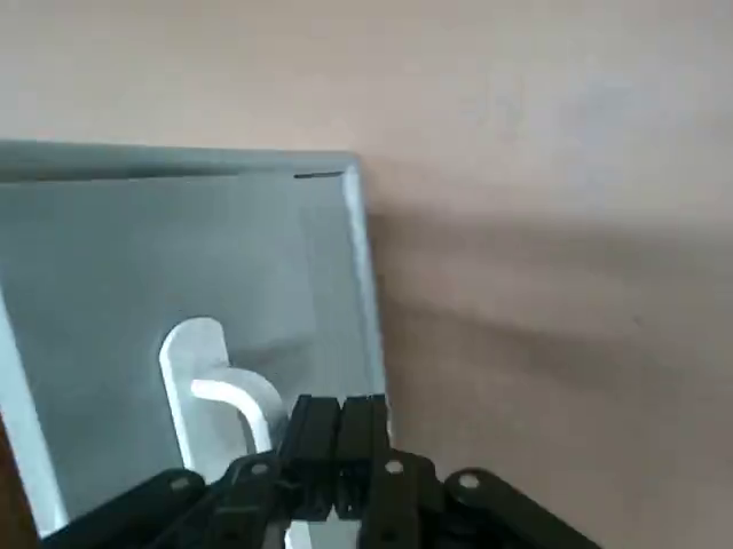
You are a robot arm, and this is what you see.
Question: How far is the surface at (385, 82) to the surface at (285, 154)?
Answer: 128 millimetres

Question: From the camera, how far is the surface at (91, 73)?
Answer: 490 millimetres

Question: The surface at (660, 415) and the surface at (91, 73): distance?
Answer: 650 millimetres

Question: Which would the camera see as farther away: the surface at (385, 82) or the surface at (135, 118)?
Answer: the surface at (135, 118)

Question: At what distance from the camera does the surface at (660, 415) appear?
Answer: 341 millimetres

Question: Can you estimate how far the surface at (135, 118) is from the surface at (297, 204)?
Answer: 291 millimetres

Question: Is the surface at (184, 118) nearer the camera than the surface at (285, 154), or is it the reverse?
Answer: the surface at (285, 154)

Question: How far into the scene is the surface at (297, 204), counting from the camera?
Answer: 312 millimetres

